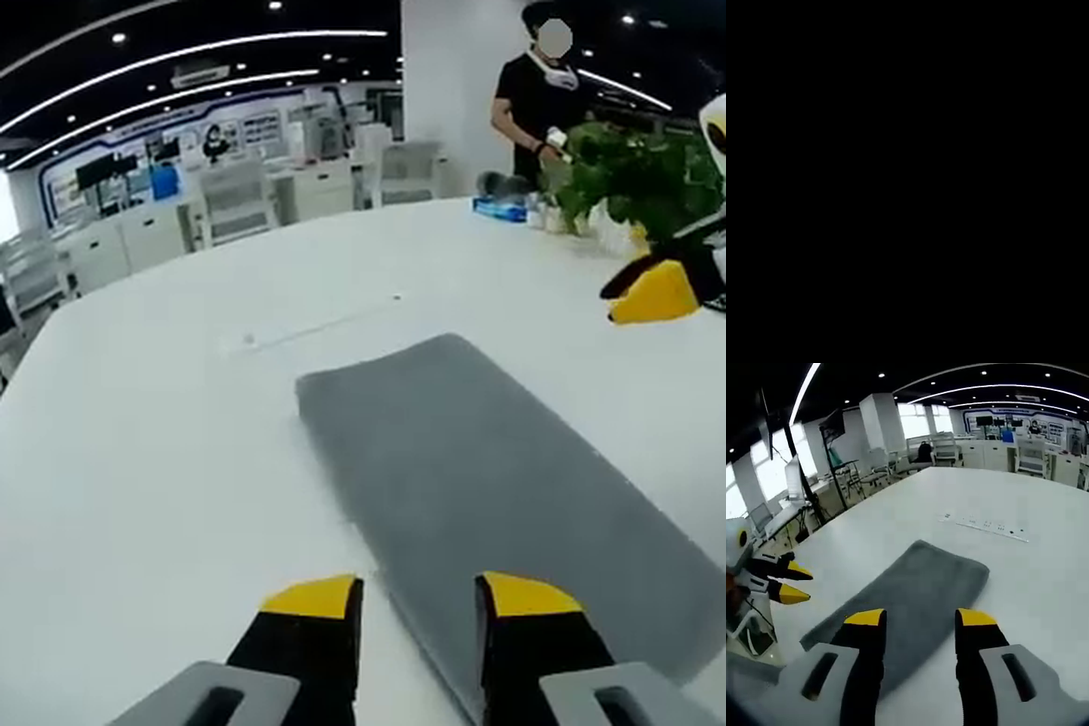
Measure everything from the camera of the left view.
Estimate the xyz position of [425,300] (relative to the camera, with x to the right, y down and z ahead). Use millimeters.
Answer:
(83, -86, 532)

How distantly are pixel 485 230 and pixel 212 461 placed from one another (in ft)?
2.462

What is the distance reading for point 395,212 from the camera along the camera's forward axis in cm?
104.8

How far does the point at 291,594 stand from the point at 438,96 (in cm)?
375.4

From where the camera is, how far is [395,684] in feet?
0.522

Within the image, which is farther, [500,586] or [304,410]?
[304,410]

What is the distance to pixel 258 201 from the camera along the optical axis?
8.236ft

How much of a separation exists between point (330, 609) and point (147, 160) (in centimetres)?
655.3

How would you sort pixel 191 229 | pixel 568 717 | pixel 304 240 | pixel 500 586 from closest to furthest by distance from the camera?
pixel 568 717, pixel 500 586, pixel 304 240, pixel 191 229

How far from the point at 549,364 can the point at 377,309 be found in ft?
0.768

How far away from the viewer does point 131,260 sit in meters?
2.369

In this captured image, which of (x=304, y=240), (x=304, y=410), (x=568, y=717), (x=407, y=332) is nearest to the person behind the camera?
(x=568, y=717)

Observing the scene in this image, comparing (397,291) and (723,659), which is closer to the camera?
(723,659)

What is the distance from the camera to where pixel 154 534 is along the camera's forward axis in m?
0.258

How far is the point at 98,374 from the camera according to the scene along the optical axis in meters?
0.483

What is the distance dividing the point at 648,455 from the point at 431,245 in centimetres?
58.4

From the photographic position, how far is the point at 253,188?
8.111 feet

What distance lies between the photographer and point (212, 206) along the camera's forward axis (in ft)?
7.975

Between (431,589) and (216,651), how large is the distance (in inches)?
5.54

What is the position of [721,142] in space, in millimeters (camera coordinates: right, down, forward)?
(187, -133, 126)

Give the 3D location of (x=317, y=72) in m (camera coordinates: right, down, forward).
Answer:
(-0.930, -4.405, 4.838)

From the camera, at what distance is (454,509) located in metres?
0.254

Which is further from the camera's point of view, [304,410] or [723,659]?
[304,410]
